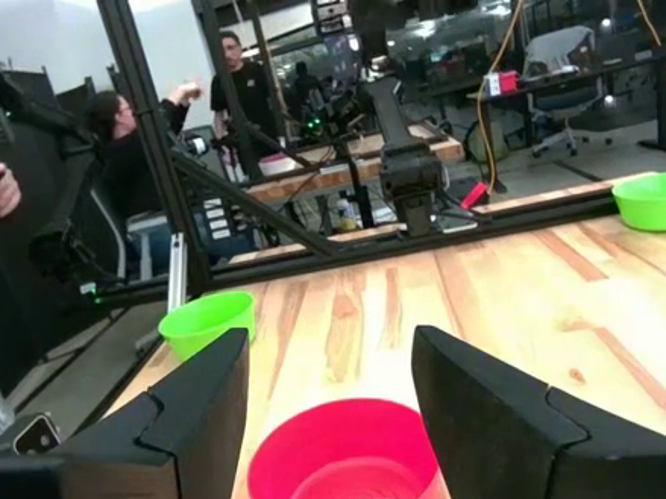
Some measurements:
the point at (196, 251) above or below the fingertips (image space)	above
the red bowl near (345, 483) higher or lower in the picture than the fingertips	lower
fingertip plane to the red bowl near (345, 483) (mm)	175
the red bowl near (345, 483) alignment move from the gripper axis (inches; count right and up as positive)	0.9, -8.0
